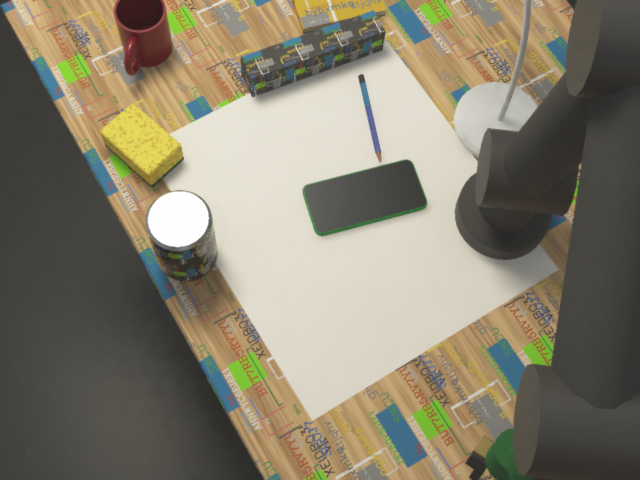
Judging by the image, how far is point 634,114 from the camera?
65.9 centimetres

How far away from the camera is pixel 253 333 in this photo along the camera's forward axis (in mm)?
1108

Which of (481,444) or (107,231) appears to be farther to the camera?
(107,231)

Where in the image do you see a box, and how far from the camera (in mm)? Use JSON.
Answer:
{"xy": [312, 53], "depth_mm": 1202}

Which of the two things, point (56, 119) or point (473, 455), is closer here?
point (473, 455)

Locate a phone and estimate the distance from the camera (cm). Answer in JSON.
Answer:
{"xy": [364, 197], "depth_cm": 117.0}

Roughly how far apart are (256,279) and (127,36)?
13.74 inches

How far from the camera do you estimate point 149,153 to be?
1148 mm

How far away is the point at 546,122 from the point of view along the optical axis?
0.839 meters

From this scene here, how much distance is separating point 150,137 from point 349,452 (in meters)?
0.450

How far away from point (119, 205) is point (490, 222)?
1.495 ft

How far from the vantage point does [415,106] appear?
1.232 m

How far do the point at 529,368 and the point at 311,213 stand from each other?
46.8cm

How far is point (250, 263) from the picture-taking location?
1.140m

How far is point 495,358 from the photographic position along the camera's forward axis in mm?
1108

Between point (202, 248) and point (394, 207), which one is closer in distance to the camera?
point (202, 248)

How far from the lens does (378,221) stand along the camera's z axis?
1165 millimetres

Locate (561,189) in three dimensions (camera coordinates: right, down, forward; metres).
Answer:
(0.262, -0.055, 1.016)

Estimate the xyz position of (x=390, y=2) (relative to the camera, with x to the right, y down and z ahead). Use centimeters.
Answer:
(9.7, -32.7, 129.2)
